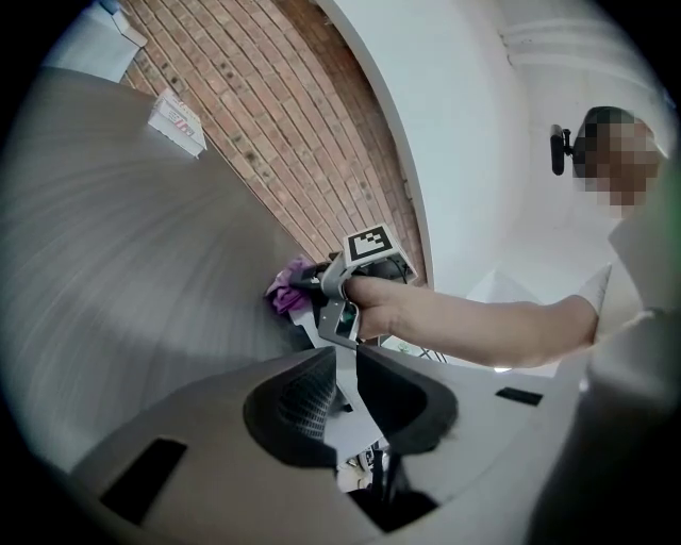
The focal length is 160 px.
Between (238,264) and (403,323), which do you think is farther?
(238,264)

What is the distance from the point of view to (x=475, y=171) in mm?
755

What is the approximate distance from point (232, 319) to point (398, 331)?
0.206 metres

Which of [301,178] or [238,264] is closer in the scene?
[238,264]

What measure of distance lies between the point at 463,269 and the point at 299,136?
163.9 centimetres

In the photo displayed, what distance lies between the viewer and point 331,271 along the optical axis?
0.635 ft

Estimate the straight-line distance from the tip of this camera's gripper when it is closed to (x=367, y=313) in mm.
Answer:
74

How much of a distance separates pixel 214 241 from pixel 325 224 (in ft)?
2.012

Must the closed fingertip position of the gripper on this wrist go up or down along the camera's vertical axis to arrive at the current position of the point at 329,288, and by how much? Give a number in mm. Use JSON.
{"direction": "up", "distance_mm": 29}

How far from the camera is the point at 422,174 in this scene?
67.4 centimetres

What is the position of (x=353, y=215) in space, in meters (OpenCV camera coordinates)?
(0.059, -0.282, 0.834)

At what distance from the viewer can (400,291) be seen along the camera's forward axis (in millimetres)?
174

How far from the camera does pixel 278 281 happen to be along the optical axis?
28.4 cm

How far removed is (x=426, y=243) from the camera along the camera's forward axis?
1.013 meters

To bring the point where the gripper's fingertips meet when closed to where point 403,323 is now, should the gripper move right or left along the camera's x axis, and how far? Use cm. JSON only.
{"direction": "right", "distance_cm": 5.5}

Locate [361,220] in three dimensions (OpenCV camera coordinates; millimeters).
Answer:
(102, -263, 867)

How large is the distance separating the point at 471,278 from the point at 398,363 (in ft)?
5.503

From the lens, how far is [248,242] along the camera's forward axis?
347mm

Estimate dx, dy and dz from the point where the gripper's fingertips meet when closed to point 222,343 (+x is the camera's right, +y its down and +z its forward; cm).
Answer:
(-14.4, 3.2, 3.8)

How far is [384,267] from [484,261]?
5.710ft

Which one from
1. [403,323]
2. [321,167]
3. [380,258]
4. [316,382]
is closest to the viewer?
[316,382]

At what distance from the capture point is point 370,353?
0.287 feet

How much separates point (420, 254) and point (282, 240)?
1060mm

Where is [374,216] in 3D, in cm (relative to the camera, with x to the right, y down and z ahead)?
(17.8, -29.4, 88.1)

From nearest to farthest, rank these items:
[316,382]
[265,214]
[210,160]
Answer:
[316,382]
[210,160]
[265,214]

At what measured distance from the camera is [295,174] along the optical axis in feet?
2.043

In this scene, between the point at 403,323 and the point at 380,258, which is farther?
the point at 380,258
